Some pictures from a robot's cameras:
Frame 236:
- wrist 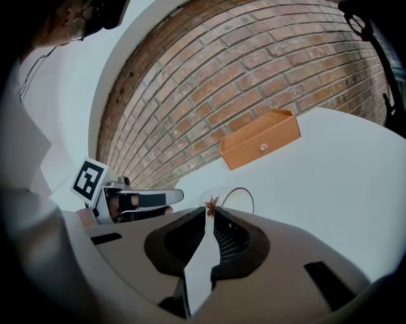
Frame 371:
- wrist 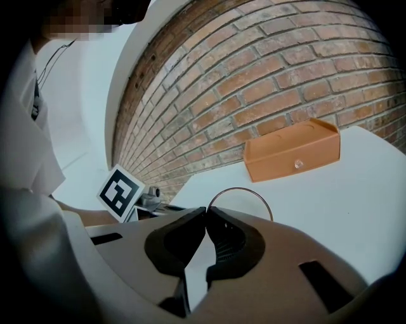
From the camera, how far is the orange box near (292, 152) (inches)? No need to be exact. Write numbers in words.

six inches

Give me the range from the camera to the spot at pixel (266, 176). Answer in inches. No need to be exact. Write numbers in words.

nine inches

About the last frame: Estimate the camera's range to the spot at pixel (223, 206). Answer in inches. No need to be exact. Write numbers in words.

nine inches

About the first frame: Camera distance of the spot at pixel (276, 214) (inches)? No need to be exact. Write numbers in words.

five inches

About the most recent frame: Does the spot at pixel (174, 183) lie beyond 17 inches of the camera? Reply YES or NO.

YES

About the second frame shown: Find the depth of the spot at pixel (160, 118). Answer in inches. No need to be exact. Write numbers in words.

eighteen inches

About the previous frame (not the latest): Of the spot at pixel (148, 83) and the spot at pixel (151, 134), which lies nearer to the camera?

the spot at pixel (148, 83)

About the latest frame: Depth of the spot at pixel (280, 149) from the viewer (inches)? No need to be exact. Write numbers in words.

seven inches

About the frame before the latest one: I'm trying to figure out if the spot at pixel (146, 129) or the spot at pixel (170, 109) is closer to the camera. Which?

the spot at pixel (170, 109)

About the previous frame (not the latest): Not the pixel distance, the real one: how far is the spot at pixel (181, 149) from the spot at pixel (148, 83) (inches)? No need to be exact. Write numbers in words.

fourteen inches

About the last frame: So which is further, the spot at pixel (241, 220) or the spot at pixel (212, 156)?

the spot at pixel (212, 156)

